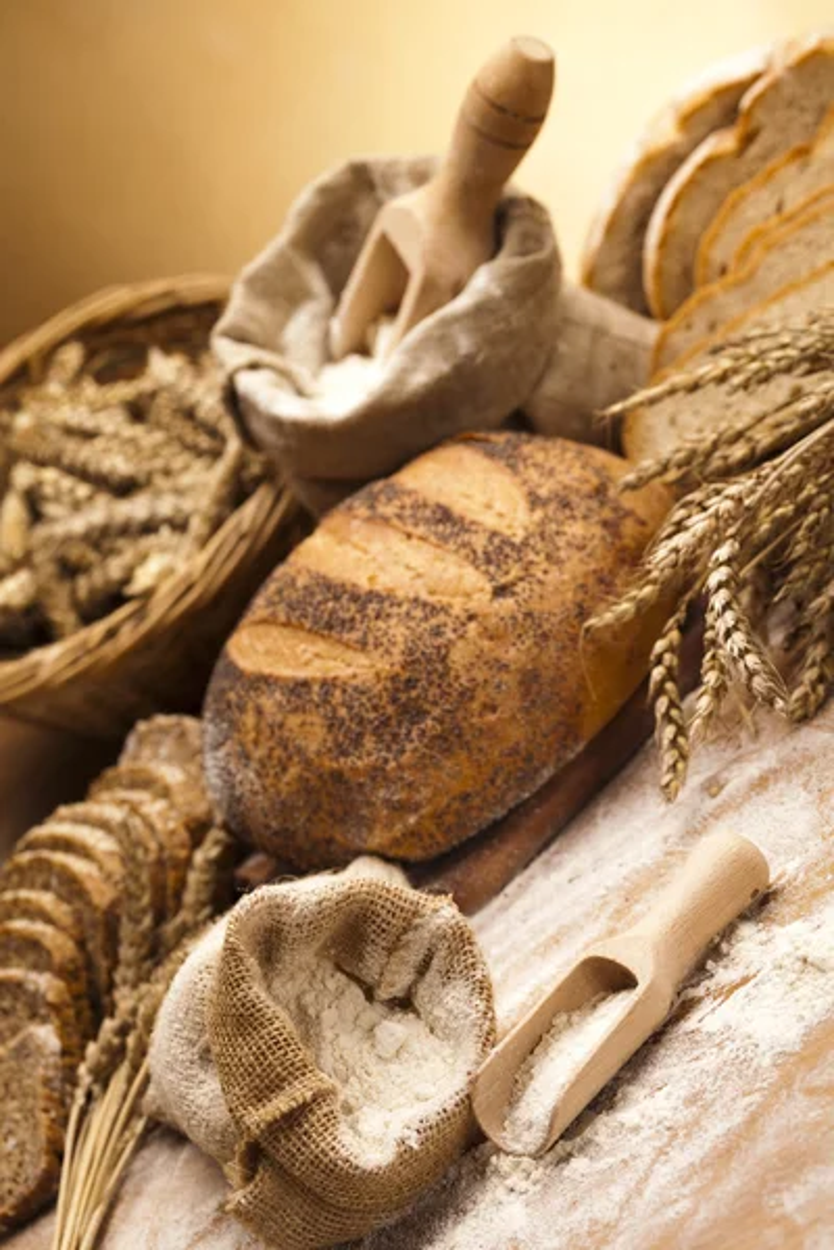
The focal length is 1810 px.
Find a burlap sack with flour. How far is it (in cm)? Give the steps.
Pixel: (426, 363)
Endpoints: (238, 401), (559, 263)
Size in the image = √((559 − 238)² + (401 − 263)²) = 349 px
True size ≈ 19.4 cm
Depth = focal length × true size / size in the image = 1810 × 19.4 / 349 = 100.6 cm
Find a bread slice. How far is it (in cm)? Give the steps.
Pixel: (655, 171)
Endpoints: (591, 288), (755, 48)
Size in the image = √((755 − 591)² + (288 − 48)²) = 291 px
True size ≈ 17.0 cm
Depth = focal length × true size / size in the image = 1810 × 17.0 / 291 = 105.7 cm
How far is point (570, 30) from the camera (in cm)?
119.2
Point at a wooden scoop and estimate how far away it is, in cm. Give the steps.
Pixel: (626, 971)
Endpoints: (488, 1134), (755, 846)
Size in the image = √((755 − 488)² + (1134 − 846)²) = 393 px
True size ≈ 15.9 cm
Depth = focal length × true size / size in the image = 1810 × 15.9 / 393 = 73.2 cm
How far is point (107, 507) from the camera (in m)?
1.204
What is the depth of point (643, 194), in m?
1.070
